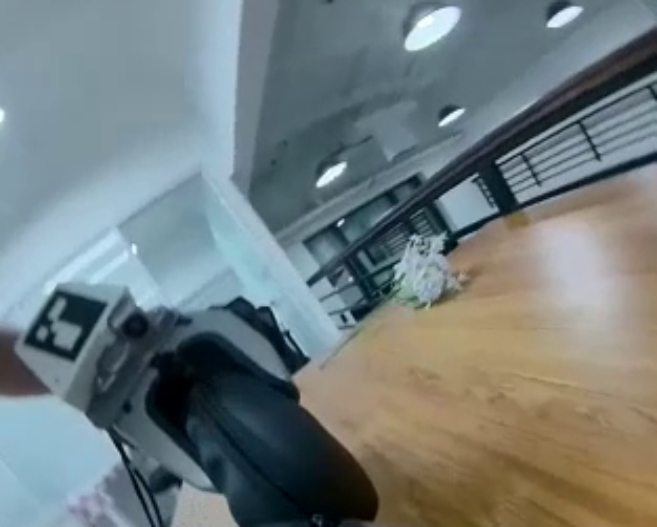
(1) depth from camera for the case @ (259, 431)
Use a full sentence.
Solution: The distance between the camera and the case @ (259, 431) comes out to 0.12 m.
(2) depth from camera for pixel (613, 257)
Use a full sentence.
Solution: The distance between the camera and pixel (613, 257) comes out to 0.28 m.
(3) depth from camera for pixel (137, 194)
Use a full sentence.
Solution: The distance between the camera and pixel (137, 194) comes out to 2.54 m.
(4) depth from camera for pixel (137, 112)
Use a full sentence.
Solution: The distance between the camera and pixel (137, 112) comes out to 2.56 m.
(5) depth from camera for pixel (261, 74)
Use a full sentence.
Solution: The distance between the camera and pixel (261, 74) comes out to 1.85 m.
